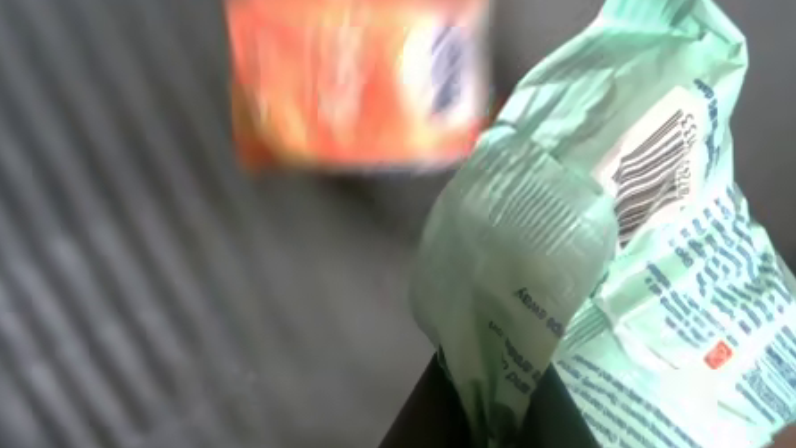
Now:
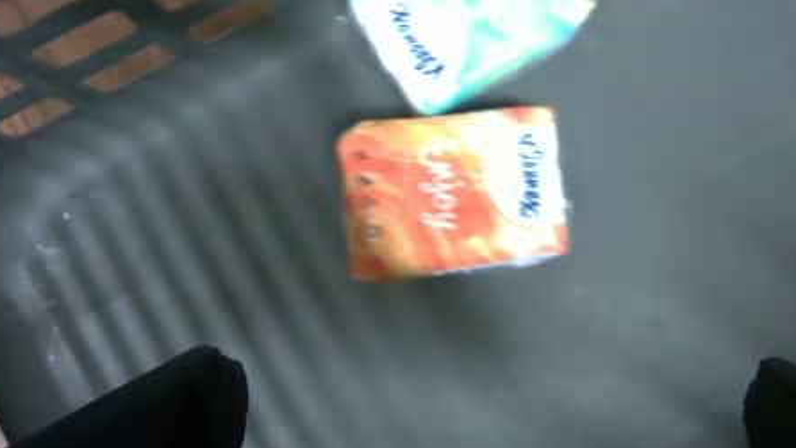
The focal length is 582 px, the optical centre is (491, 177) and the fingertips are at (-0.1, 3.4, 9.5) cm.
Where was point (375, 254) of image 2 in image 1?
[267, 138]
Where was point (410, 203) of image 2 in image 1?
[311, 88]
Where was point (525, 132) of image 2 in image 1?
[449, 24]
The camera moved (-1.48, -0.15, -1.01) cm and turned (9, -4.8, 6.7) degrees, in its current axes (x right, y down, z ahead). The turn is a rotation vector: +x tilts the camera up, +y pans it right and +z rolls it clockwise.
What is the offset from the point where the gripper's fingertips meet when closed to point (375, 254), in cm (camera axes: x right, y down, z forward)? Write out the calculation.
In image 1: (267, 138)
Lens distortion: small
With the camera's turn undone = (267, 138) rotated by (-9, 4.8, -6.7) degrees = (323, 252)
Disparity in x = 323 − 375 = -52 px
Pixels from centre = 323 − 491 = -168 px
Depth = (focal length × move right − pixels from centre × move ahead) ÷ disparity = (582 × (-1.48) − (-168) × (-1.01)) ÷ (-52) = (-861.36 − 169.68) ÷ (-52) = -1031.04 ÷ (-52) = 19.8 cm
Right of the camera = (x − centre x) × depth ÷ focal length = (375 − 491) × 19.8 ÷ 582 = -3.9 cm
Down from the camera = (y − centre y) × depth ÷ focal length = (254 − 177) × 19.8 ÷ 582 = 2.6 cm
Offset = (right, down, depth) − fingertips = (-3.9, 2.6, 19.8) − (-0.1, 3.4, 9.5) = (-3.8, -0.8, 10.3) cm
Would closing now pinch that exact spot? no
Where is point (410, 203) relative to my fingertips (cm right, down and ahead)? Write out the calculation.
In image 1: (311, 88)
Lens distortion: small
With the camera's turn undone = (311, 88) rotated by (-9, 4.8, -6.7) degrees = (361, 199)
Disparity in x = 361 − 410 = -49 px
Pixels from centre = 361 − 491 = -130 px
Depth = (focal length × move right − pixels from centre × move ahead) ÷ disparity = (582 × (-1.48) − (-130) × (-1.01)) ÷ (-49) = (-861.36 − 131.3) ÷ (-49) = -992.66 ÷ (-49) = 20.3 cm
Right of the camera = (x − centre x) × depth ÷ focal length = (410 − 491) × 20.3 ÷ 582 = -2.8 cm
Down from the camera = (y − centre y) × depth ÷ focal length = (203 − 177) × 20.3 ÷ 582 = 0.9 cm
Offset = (right, down, depth) − fingertips = (-2.8, 0.9, 20.3) − (-0.1, 3.4, 9.5) = (-2.7, -2.5, 10.8) cm
Would closing now pinch that exact spot? no
